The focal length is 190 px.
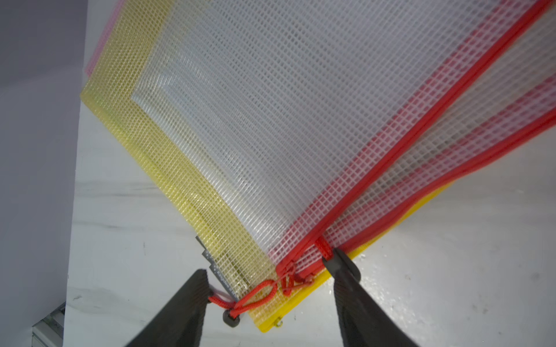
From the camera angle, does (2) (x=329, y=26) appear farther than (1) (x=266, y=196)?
No

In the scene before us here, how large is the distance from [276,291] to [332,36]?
160 millimetres

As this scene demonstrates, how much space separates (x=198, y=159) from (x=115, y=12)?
139 mm

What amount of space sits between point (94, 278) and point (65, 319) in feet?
0.347

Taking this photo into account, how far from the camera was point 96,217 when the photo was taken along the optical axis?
0.705ft

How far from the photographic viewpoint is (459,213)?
111mm

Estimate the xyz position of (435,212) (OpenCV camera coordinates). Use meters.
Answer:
(0.095, 0.023, 0.115)

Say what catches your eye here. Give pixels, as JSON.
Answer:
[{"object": "red zipper cord", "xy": [258, 295]}]

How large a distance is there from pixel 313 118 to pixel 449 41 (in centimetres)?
7.5

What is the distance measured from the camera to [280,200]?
0.457 ft

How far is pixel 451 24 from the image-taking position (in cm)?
9.7

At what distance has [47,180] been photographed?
20.0 cm

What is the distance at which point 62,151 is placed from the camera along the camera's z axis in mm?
201

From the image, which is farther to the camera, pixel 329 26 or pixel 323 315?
pixel 323 315

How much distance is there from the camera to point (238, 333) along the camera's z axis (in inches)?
6.84

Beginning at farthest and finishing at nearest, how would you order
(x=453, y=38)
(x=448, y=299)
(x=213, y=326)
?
(x=213, y=326) > (x=448, y=299) > (x=453, y=38)

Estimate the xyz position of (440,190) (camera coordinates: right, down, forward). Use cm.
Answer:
(9.5, 1.1, 11.1)

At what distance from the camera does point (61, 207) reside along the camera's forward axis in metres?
0.218
